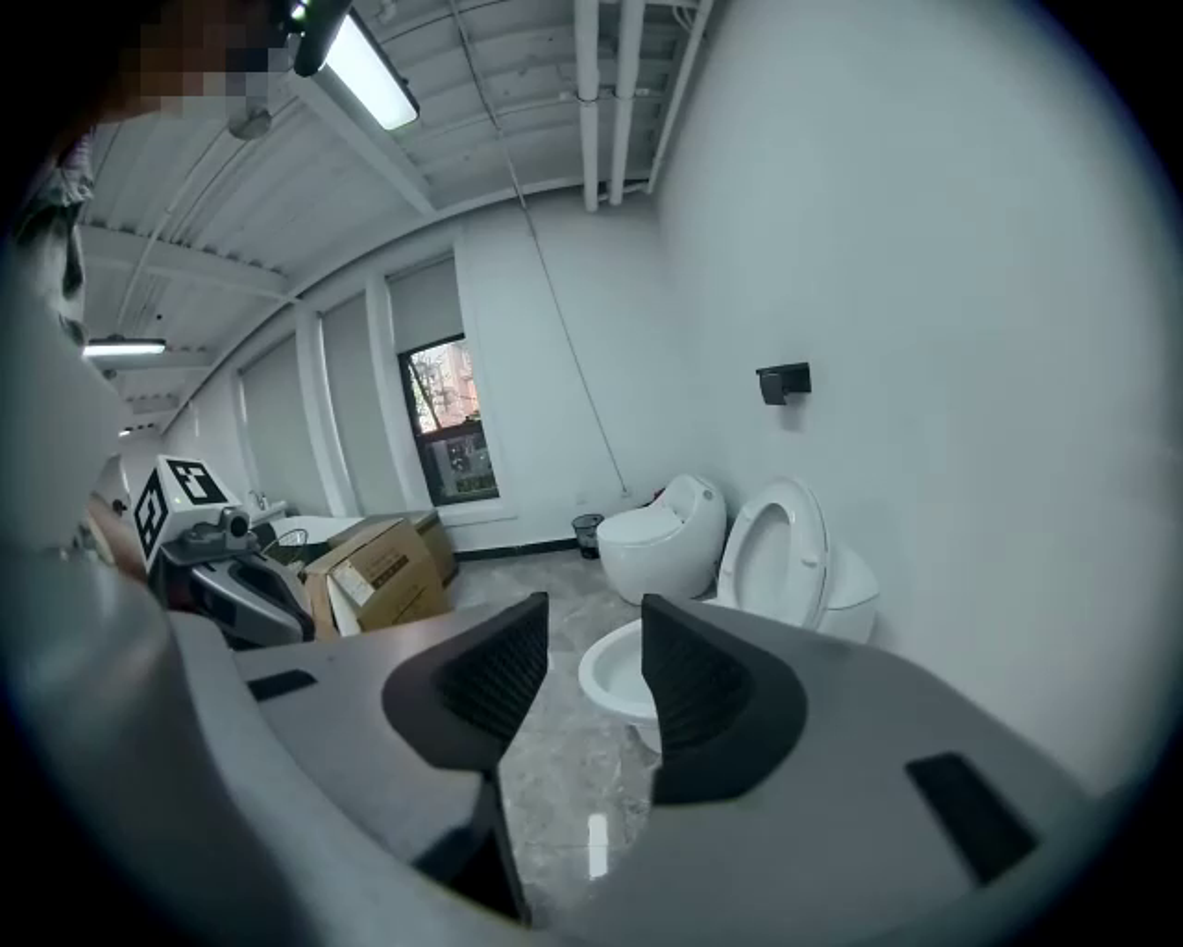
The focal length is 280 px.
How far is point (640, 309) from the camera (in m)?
1.858
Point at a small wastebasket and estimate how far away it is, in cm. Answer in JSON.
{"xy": [585, 524], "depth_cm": 202.1}
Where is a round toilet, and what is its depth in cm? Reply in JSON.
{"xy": [782, 570], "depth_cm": 56.8}
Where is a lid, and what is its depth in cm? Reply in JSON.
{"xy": [647, 524], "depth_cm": 139.9}
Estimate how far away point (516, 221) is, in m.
1.737
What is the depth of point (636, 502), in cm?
213.1
